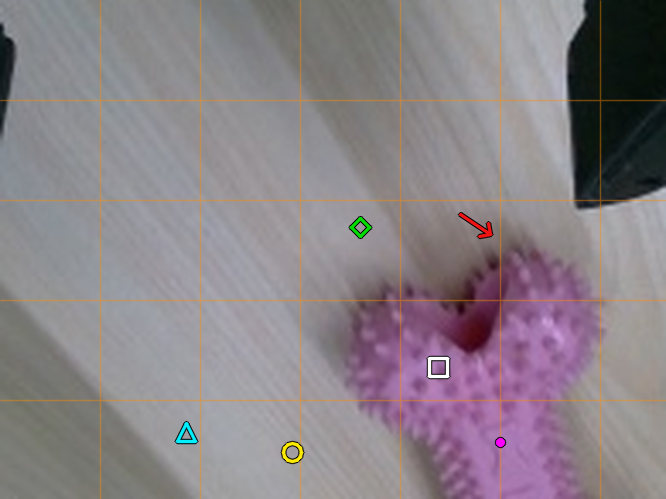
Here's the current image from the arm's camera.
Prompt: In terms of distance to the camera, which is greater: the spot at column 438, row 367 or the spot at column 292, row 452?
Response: The spot at column 292, row 452 is more distant.

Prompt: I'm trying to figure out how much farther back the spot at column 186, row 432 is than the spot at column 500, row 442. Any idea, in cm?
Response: 2.6 cm.

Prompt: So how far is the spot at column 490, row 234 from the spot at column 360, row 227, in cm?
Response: They're about 3.2 cm apart.

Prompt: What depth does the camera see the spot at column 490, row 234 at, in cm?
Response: Around 17.9 cm.

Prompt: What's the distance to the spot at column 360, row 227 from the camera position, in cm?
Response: That's 17.6 cm.

